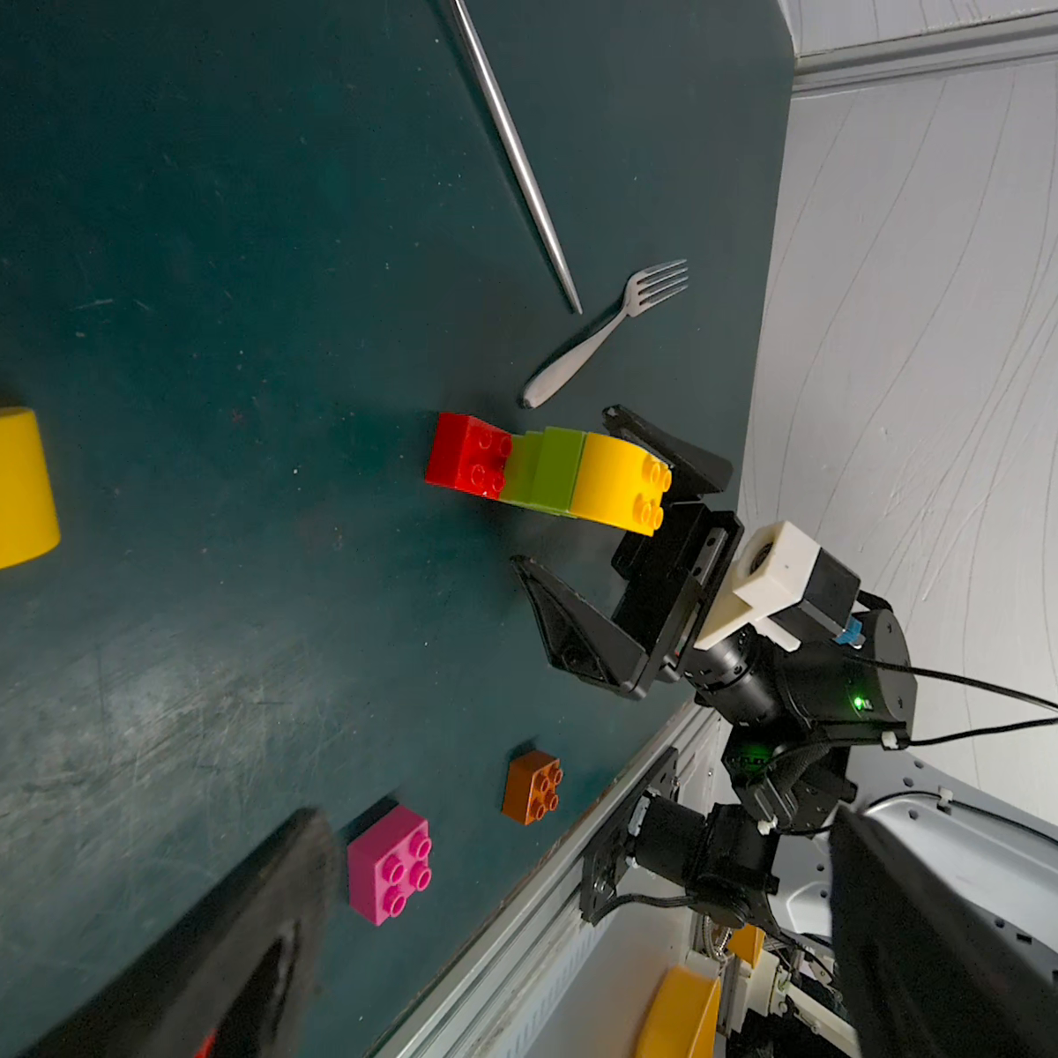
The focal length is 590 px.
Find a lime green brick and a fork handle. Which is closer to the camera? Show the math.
Lime green brick: at (546, 457), depth ≈ 24.5 cm
Fork handle: at (546, 383), depth ≈ 34.3 cm
Compare the depths: 24.5 < 34.3
Closer to the camera: lime green brick
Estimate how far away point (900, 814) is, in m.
0.379
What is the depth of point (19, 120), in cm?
13.9
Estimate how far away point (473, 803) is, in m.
0.350
